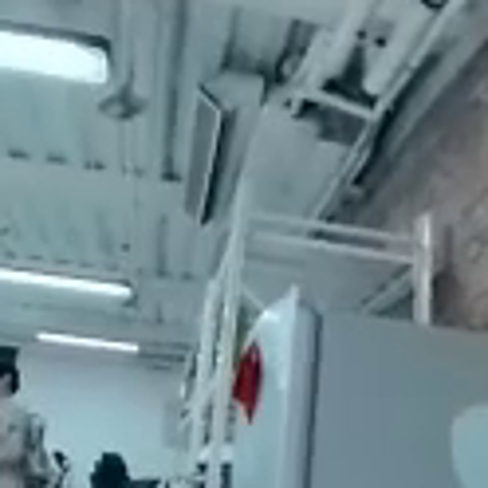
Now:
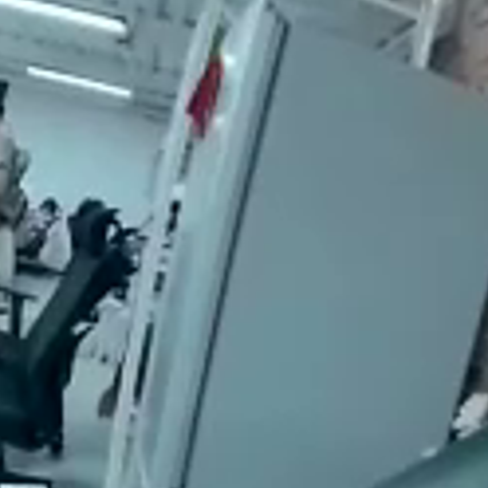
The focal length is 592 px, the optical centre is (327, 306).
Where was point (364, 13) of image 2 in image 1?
[363, 268]
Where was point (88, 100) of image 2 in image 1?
[97, 357]
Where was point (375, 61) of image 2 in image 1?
[400, 327]
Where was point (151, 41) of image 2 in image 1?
[154, 299]
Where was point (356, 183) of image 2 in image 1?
[404, 445]
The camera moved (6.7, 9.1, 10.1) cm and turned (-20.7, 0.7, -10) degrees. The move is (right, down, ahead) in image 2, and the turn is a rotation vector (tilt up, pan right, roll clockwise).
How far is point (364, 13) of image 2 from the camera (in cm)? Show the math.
Same point in image 1: (363, 268)
Lens distortion: too large to triangulate
Depth by eye: about 162.4 cm
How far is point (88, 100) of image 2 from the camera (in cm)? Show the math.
Same point in image 1: (97, 357)
Lens distortion: too large to triangulate
Depth by eye: about 420.7 cm
